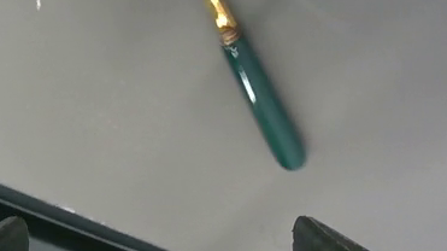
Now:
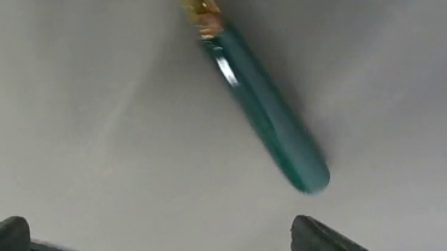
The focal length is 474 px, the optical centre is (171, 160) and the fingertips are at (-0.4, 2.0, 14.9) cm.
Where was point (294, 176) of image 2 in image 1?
[280, 156]
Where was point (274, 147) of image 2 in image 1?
[267, 129]
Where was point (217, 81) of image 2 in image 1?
[230, 78]
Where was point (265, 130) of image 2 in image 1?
[261, 119]
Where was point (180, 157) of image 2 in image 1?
[194, 138]
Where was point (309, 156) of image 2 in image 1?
[292, 141]
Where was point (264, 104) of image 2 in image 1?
[262, 98]
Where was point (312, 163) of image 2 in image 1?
[295, 147]
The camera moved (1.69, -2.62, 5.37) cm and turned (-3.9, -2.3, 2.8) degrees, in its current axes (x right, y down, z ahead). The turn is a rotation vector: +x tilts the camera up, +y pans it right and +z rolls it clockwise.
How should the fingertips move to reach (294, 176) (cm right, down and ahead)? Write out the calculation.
Same point in image 1: (280, 156)
Lens distortion: small
With the camera's turn undone = (280, 156) rotated by (3.9, 2.3, -2.8) degrees = (300, 118)
Disparity in y = 118 - 176 = -58 px
Pixels from centre = 118 - 160 = -42 px
Depth = (focal length · move down - pixels from centre · move ahead) / disparity = (474 · (-2.62) - (-42) · 5.37) / (-58) = (-1241.88 - (-225.54)) / (-58) = -1016.34 / (-58) = 17.5 cm
Right of the camera = (x - centre x) · depth / focal length = (294 - 171) · 17.5 / 474 = 4.5 cm
Down from the camera = (y - centre y) · depth / focal length = (176 - 160) · 17.5 / 474 = 0.6 cm
From the fingertips = (right, down, depth) - fingertips = (4.5, 0.6, 17.5) - (-0.4, 2.0, 14.9) = (4.9, -1.4, 2.6) cm
Is that point where the fingertips would close? no
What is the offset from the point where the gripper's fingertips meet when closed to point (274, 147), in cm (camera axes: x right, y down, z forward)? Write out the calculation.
Same point in image 1: (267, 129)
Lens distortion: small
With the camera's turn undone = (267, 129) rotated by (3.9, 2.3, -2.8) degrees = (285, 91)
Disparity in y = 91 - 147 = -56 px
Pixels from centre = 91 - 160 = -69 px
Depth = (focal length · move down - pixels from centre · move ahead) / disparity = (474 · (-2.62) - (-69) · 5.37) / (-56) = (-1241.88 - (-370.53)) / (-56) = -871.35 / (-56) = 15.6 cm
Right of the camera = (x - centre x) · depth / focal length = (274 - 171) · 15.6 / 474 = 3.4 cm
Down from the camera = (y - centre y) · depth / focal length = (147 - 160) · 15.6 / 474 = -0.4 cm
From the fingertips = (right, down, depth) - fingertips = (3.4, -0.4, 15.6) - (-0.4, 2.0, 14.9) = (3.8, -2.4, 0.7) cm
Is that point where the fingertips would close? no
